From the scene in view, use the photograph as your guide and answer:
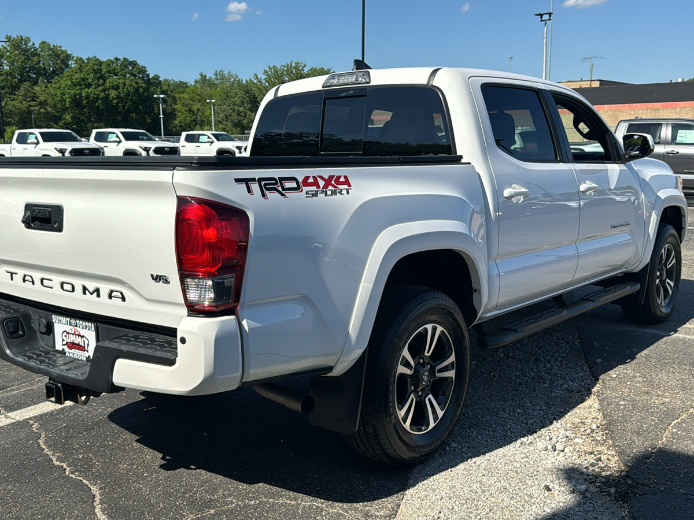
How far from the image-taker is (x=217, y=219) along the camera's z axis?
2397 mm

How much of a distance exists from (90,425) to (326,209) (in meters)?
2.10

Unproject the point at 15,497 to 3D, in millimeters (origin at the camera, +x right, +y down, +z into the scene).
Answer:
(-1496, 1075, 3000)

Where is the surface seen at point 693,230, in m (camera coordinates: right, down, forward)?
(6.29, -0.54, 12.45)

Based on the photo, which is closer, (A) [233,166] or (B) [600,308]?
(A) [233,166]

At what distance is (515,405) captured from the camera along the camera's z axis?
4.19 m

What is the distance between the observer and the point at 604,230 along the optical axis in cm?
489

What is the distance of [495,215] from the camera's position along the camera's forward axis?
3.75 metres

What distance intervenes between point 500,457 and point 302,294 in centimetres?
153

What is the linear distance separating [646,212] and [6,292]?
4.72 metres

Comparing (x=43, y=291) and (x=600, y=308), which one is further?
(x=600, y=308)

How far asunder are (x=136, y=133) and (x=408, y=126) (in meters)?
32.4

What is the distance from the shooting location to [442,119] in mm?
3900

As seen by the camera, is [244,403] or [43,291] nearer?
[43,291]

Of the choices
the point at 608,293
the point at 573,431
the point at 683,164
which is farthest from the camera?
the point at 683,164

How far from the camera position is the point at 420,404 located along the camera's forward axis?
3378mm

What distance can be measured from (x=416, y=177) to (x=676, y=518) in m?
1.87

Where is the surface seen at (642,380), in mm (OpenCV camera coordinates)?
(2019, 825, 4678)

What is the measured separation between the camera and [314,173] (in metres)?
2.72

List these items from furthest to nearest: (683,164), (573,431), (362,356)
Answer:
1. (683,164)
2. (573,431)
3. (362,356)

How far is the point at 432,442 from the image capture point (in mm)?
3366

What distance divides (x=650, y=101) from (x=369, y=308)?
51241 millimetres

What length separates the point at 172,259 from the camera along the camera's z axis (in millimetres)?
2454
